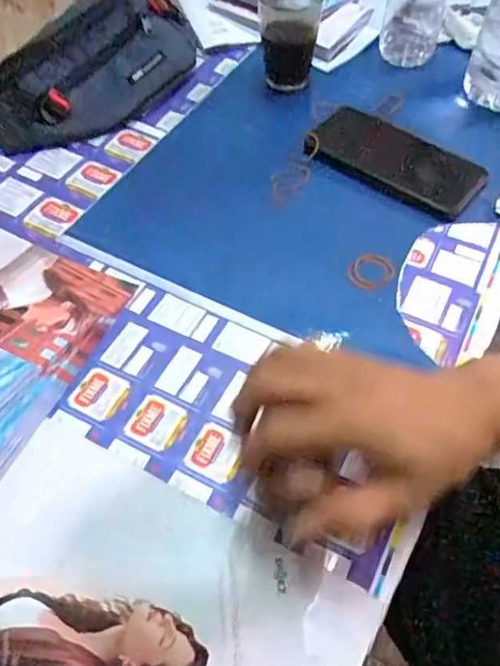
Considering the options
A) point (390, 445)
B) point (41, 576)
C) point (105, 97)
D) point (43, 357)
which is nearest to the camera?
point (390, 445)

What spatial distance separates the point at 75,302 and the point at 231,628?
0.259m

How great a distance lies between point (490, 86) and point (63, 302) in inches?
19.16

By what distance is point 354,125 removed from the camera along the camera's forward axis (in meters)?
0.566

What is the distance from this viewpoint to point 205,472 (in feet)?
1.216

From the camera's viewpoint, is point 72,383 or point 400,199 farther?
point 400,199

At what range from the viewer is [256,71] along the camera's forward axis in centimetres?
61.4

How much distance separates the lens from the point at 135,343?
1.422 feet

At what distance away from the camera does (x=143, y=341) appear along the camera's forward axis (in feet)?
1.420

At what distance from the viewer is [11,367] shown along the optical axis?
0.376 m

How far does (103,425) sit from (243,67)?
1.408 ft

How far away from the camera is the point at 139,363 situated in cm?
42.1

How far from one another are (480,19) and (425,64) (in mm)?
88

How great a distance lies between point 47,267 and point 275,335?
0.199 m

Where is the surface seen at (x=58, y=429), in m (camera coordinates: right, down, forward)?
(-0.132, 0.066, 0.391)

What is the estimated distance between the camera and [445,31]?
671 mm

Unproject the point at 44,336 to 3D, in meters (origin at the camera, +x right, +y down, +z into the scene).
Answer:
(-0.147, 0.003, 0.407)

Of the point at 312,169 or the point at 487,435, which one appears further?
the point at 312,169

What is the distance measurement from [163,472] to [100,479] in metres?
0.040

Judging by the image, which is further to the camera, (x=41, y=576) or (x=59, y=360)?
(x=59, y=360)

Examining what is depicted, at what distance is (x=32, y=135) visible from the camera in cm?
57.1

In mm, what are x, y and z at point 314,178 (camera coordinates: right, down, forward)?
(63, -149, 541)

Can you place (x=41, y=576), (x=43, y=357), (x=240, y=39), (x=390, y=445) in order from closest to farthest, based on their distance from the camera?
(x=390, y=445) → (x=41, y=576) → (x=43, y=357) → (x=240, y=39)
